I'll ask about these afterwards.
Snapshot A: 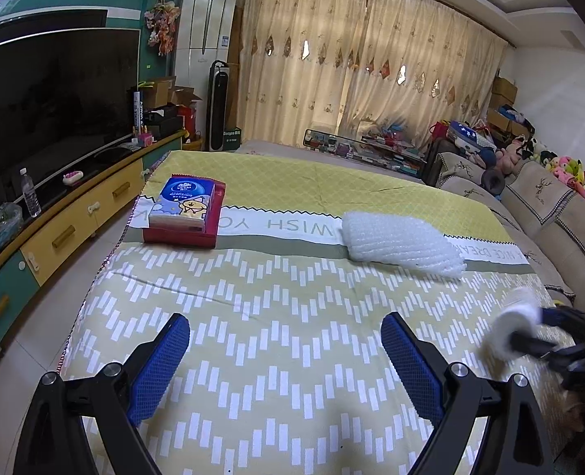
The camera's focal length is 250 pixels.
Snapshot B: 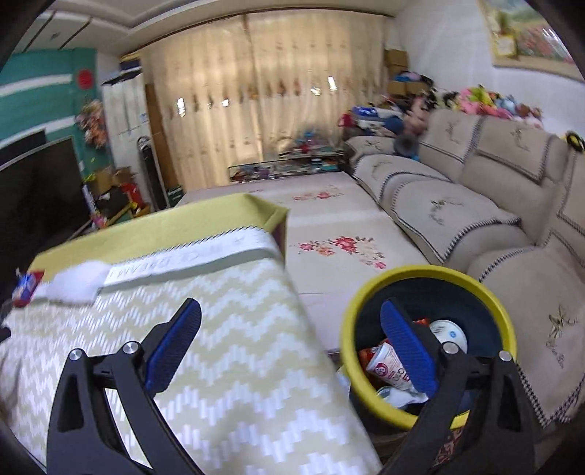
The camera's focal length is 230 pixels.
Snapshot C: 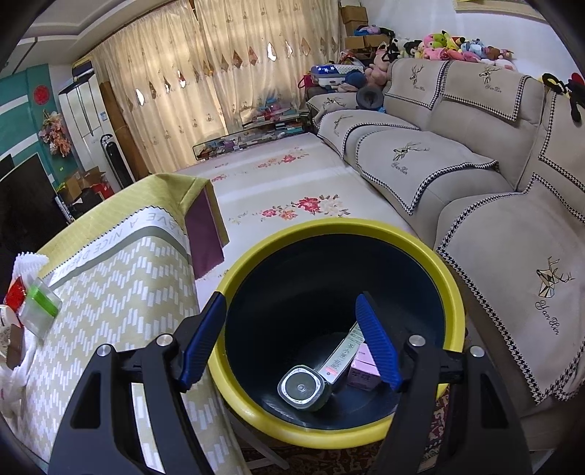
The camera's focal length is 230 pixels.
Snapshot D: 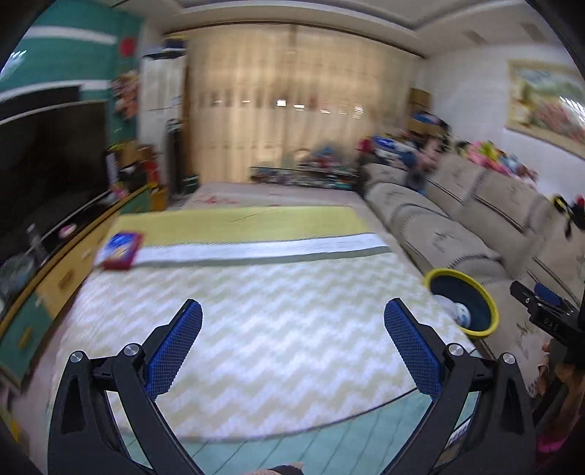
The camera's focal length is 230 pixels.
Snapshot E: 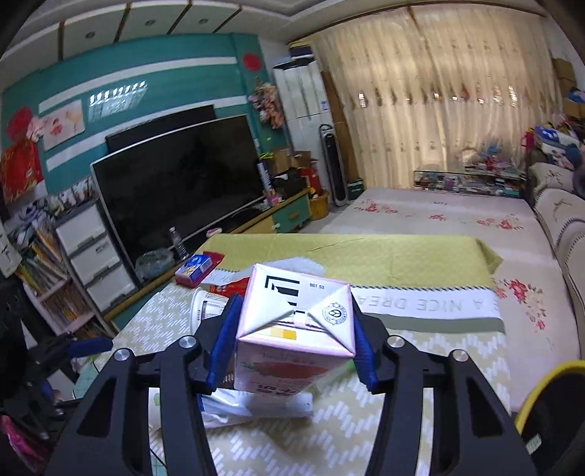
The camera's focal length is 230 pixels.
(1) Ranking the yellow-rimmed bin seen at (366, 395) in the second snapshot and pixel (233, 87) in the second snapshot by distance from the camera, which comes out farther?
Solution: Pixel (233, 87) in the second snapshot.
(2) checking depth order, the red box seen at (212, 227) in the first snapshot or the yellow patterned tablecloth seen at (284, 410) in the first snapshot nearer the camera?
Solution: The yellow patterned tablecloth.
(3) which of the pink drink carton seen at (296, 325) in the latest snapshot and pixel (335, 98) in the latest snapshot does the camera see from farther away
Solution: Pixel (335, 98) in the latest snapshot.
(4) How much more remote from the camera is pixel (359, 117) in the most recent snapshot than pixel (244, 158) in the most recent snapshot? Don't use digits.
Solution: Forty-four centimetres.
